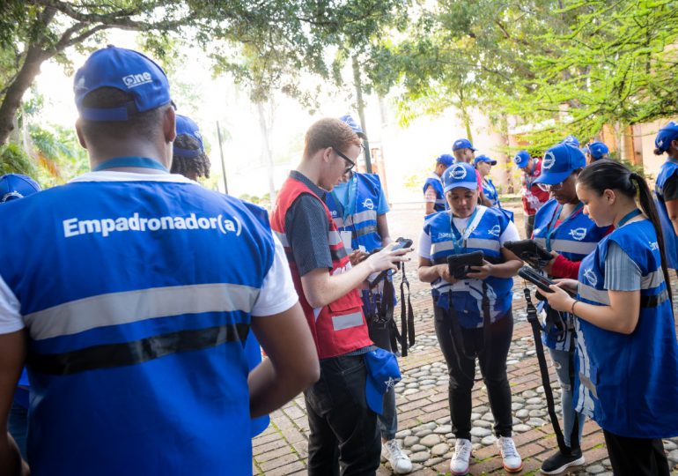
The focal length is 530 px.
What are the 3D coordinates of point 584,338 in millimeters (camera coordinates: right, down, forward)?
(1307, 537, 2846)

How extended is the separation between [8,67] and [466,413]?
34.9ft

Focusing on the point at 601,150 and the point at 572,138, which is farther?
the point at 601,150

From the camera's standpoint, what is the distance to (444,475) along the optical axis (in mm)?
3643

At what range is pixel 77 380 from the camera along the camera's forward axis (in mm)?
1232

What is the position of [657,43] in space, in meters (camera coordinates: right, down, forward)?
(4.33, -2.64, 7.26)

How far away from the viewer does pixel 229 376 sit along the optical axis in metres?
1.45

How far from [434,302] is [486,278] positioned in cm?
44

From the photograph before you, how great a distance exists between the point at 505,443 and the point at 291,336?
8.74 feet

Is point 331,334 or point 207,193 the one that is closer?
point 207,193

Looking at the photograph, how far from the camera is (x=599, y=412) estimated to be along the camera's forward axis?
2713 millimetres

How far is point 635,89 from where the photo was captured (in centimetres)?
788

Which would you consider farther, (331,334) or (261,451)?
(261,451)

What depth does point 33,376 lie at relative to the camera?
1279mm

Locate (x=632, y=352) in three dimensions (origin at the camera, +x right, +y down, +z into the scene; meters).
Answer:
(1.43, 0.56, 2.61)

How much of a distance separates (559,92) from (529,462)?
23.2 feet

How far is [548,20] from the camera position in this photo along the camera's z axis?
1435cm

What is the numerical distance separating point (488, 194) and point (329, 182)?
4.92 meters

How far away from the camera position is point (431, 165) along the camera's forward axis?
2848 cm

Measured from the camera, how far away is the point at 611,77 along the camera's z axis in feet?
26.2

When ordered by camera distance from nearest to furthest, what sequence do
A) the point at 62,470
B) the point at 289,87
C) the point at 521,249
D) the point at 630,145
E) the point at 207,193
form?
the point at 62,470 → the point at 207,193 → the point at 521,249 → the point at 289,87 → the point at 630,145

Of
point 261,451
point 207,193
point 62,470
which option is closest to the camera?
point 62,470

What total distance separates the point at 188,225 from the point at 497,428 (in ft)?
10.2
